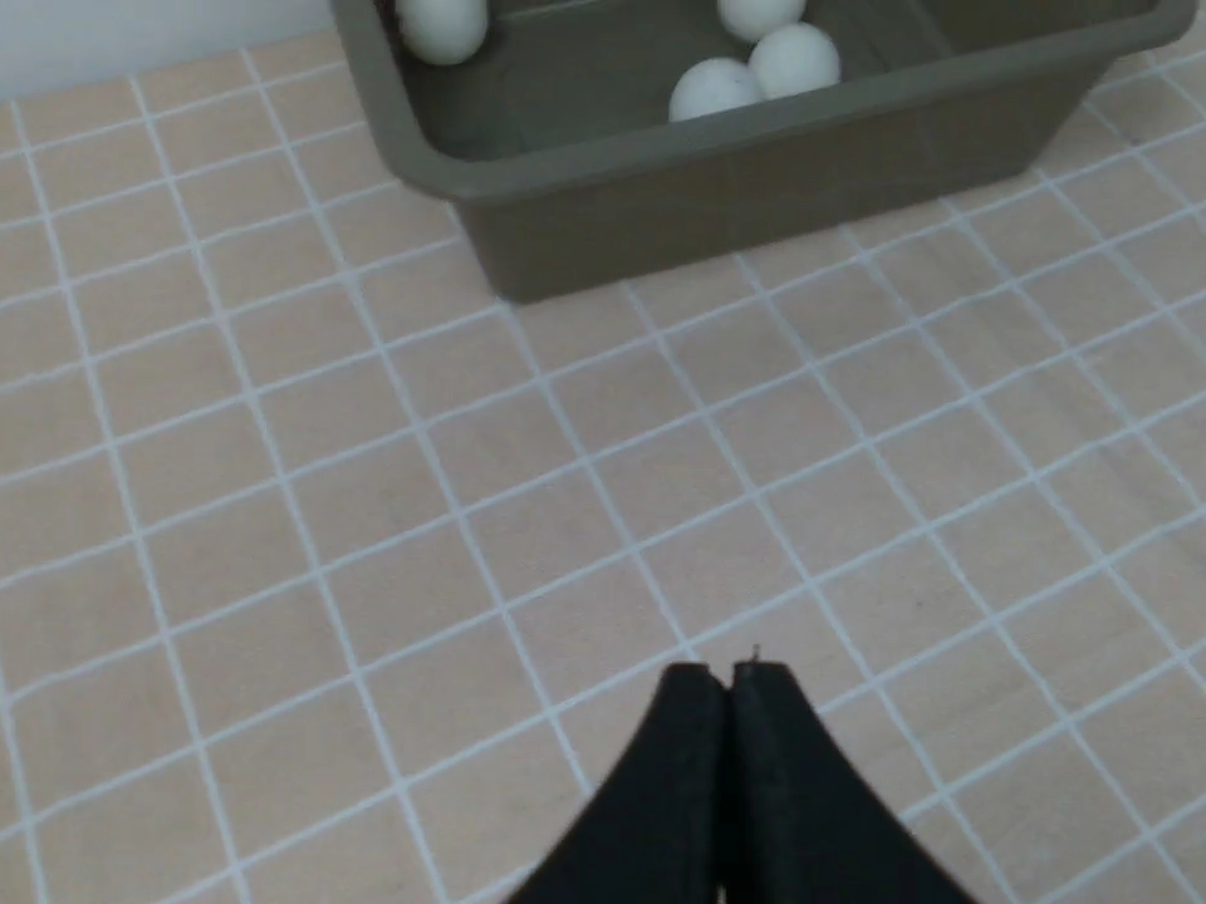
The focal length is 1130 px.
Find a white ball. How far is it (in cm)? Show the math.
Location: (794, 64)
Opposite edges: (750, 69), (835, 49)
Apparent size = sqrt((835 - 750)**2 + (69 - 49)**2) = 87 px
Physical size ~ 3.5 cm
Distance from the camera = focal length * physical size / apparent size = 1130 * 3.5 / 87 = 45.5 cm
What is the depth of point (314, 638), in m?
0.35
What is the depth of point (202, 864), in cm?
31.4
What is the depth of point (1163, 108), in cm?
53.0
